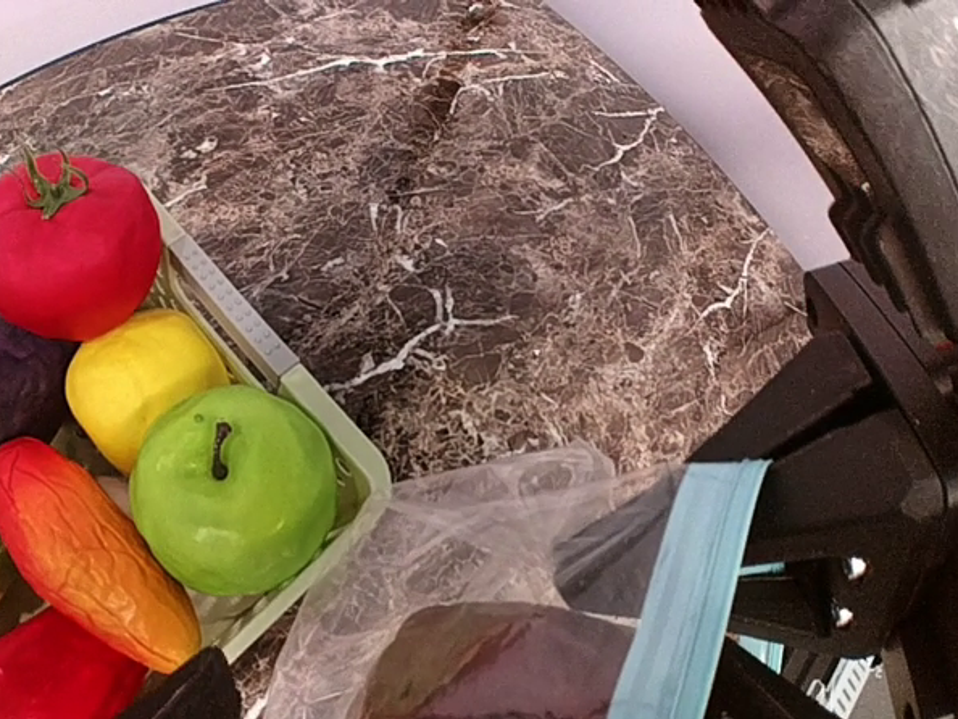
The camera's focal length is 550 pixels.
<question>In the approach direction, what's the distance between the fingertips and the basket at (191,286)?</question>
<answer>6.0 in</answer>
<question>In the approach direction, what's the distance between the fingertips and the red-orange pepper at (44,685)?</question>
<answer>1.0 in</answer>
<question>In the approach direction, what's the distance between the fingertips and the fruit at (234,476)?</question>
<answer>3.2 in</answer>
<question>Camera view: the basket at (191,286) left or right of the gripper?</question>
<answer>Left</answer>
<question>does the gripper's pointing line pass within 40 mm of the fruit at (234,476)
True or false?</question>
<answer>False</answer>
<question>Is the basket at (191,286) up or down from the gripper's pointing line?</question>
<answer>Up</answer>
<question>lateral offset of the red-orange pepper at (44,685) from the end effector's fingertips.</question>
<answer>6.3 in left</answer>
